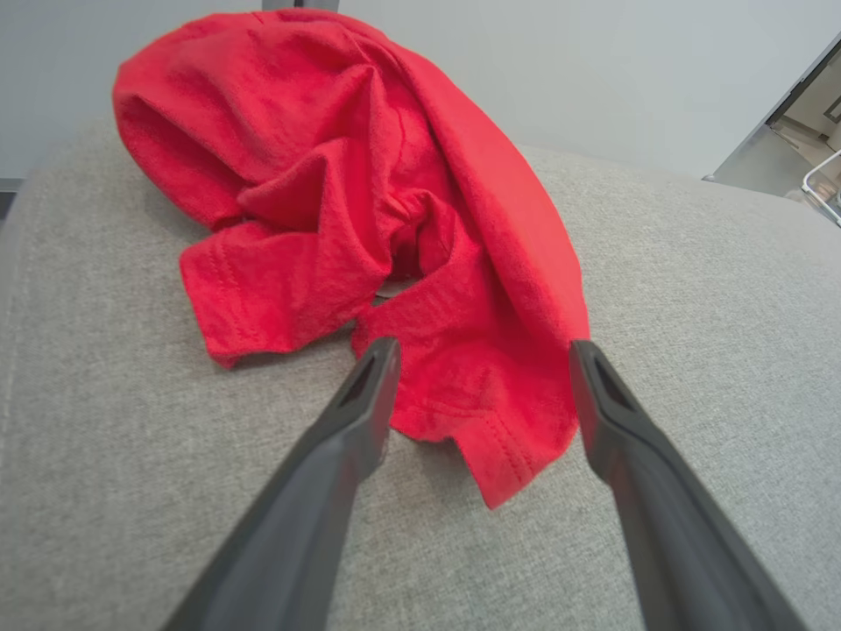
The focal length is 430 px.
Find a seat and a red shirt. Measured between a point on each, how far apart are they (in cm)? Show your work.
Seat: at (739, 307), depth: about 35.6 cm
Red shirt: at (328, 175), depth: about 15.6 cm
Difference in the image plane: about 28.2 cm
Depth difference = 35.6 - 15.6 = 20.0 cm
Straight-line distance = sqrt(difference in the image plane^2 + depth difference^2) = sqrt(28.2^2 + 20.0^2) = 34.6 cm
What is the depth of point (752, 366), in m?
0.306
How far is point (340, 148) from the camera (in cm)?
16.2
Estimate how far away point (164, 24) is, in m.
0.437
